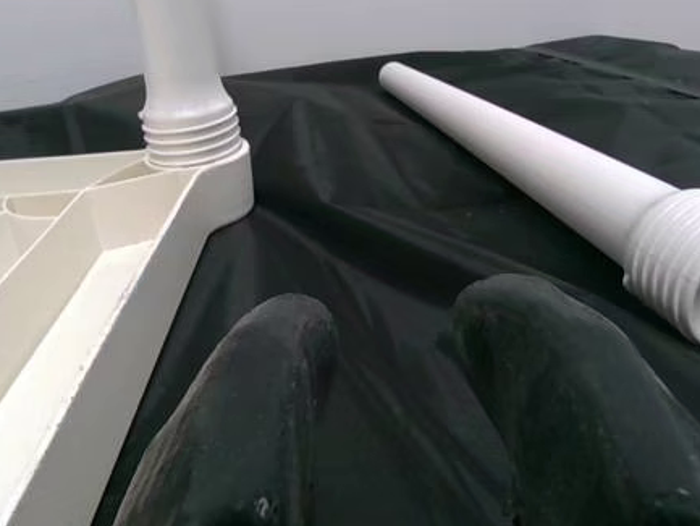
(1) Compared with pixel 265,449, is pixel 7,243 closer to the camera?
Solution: no
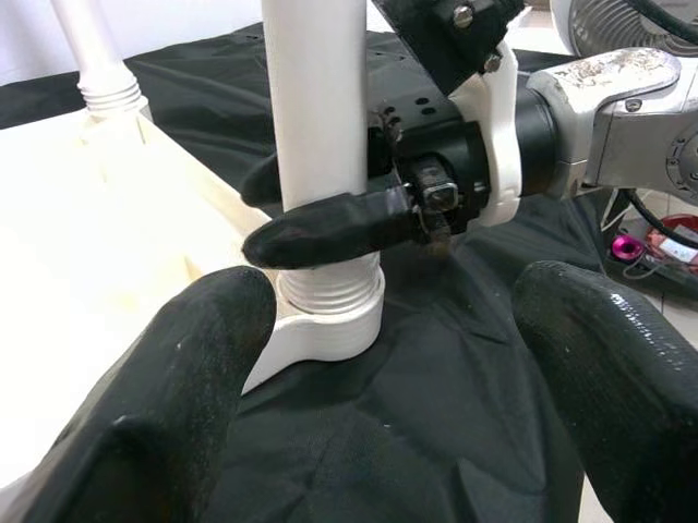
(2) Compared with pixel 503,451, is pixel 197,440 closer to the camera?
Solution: yes
